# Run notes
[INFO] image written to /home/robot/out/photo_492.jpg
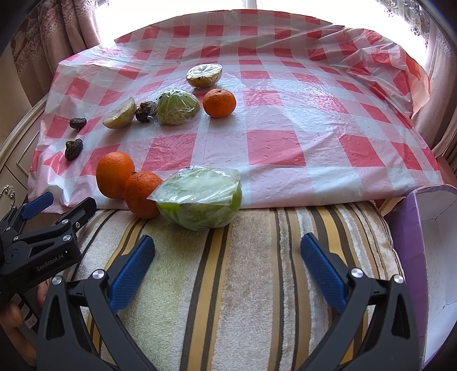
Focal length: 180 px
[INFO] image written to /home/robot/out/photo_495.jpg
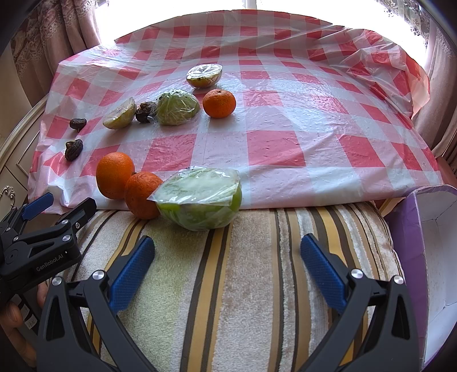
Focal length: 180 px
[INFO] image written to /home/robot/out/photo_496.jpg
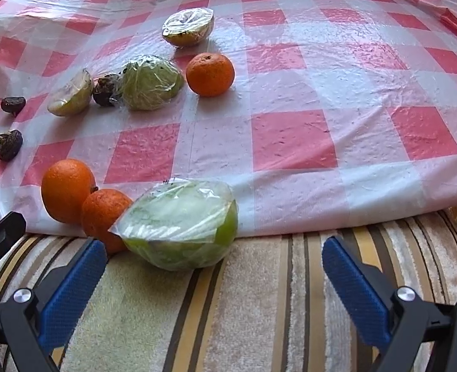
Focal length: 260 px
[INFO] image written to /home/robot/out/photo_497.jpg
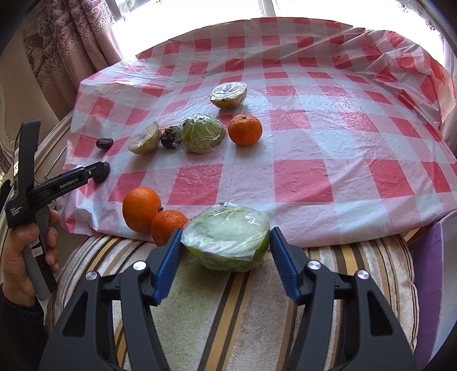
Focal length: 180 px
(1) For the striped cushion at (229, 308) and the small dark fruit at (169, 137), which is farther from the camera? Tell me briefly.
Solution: It would be the small dark fruit.
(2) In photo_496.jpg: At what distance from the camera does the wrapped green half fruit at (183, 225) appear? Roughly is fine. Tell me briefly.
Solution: Somewhere near 0.12 m.
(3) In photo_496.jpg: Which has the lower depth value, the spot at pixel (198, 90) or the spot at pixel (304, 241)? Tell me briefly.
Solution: The spot at pixel (304, 241).
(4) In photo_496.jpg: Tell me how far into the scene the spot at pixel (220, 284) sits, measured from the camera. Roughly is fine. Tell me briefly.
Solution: It's about 0.12 m away.
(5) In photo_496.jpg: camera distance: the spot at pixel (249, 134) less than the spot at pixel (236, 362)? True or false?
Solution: false
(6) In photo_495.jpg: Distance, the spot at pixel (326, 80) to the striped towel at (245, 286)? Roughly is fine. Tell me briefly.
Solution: Around 0.42 m.
